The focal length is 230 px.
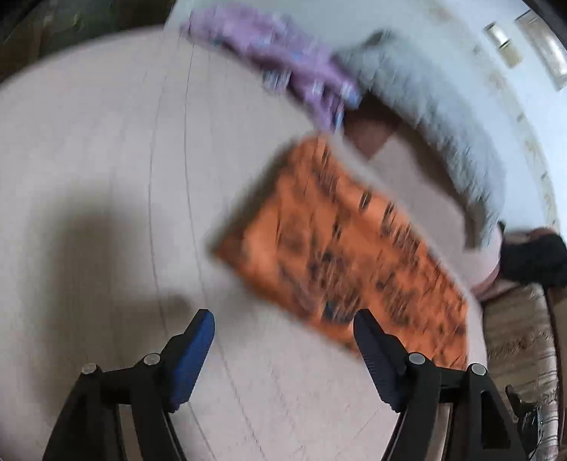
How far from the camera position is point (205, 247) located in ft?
0.589

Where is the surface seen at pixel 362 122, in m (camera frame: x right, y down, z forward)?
(0.184, -0.256, 0.481)

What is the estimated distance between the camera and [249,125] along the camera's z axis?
0.303 metres

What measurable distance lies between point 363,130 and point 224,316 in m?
0.501

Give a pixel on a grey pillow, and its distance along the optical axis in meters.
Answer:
[435, 116], 0.371 meters

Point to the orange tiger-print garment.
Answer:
[340,248]

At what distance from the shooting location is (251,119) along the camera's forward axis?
0.315 meters

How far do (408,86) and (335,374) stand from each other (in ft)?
1.694

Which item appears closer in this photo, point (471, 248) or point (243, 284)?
point (243, 284)

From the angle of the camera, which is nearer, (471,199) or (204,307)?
(204,307)

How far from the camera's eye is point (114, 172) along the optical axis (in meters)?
0.159

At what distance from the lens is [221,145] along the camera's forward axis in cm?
25.1

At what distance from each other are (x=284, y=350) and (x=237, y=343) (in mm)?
42

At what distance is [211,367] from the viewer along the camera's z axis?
0.443 ft

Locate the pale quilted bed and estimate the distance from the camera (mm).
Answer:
(93,161), 150 mm

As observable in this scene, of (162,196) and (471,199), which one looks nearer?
(162,196)

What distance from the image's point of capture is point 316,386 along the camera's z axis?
0.170m

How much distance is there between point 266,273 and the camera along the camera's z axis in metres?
0.178

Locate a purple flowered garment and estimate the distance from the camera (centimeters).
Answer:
(302,78), 37.5 centimeters

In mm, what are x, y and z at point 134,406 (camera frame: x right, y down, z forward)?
(-46, 52, 44)

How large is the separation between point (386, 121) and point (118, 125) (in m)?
0.518
